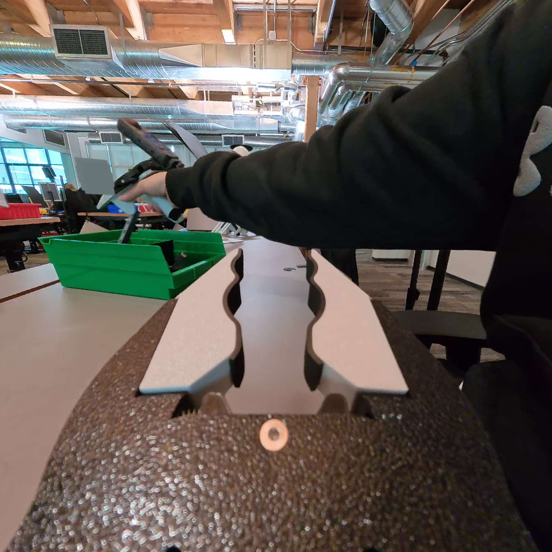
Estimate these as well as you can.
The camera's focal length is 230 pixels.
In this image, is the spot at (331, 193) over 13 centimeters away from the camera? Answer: Yes.
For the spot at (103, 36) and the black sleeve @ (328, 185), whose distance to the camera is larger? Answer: The spot at (103, 36).
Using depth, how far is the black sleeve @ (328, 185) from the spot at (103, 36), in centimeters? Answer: 424.6 centimeters.
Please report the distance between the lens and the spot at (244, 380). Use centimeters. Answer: 23.3 centimeters.
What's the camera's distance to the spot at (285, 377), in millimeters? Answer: 240 millimeters.
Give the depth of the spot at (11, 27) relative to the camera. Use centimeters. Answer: 329.0 centimeters.
